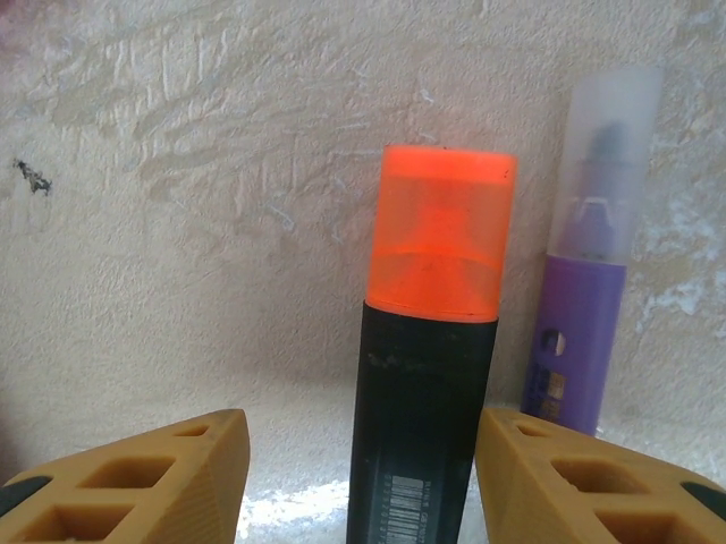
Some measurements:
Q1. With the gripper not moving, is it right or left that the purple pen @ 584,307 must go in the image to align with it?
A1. left

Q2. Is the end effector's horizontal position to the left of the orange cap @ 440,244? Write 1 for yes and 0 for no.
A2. 1

